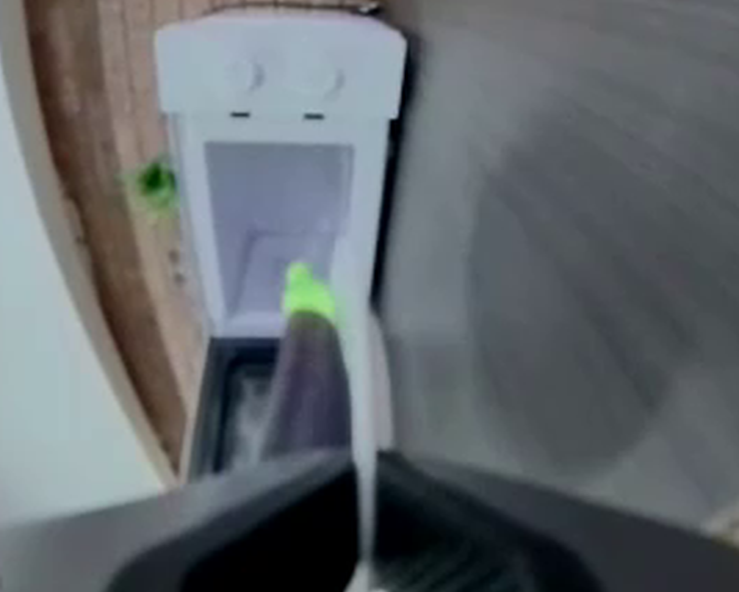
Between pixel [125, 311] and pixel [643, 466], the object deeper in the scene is pixel [125, 311].
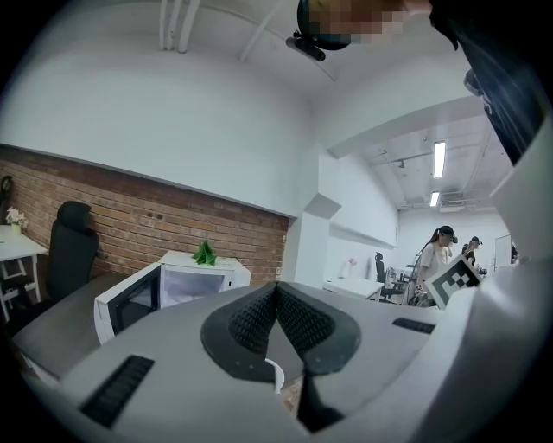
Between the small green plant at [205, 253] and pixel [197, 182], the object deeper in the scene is pixel [197, 182].
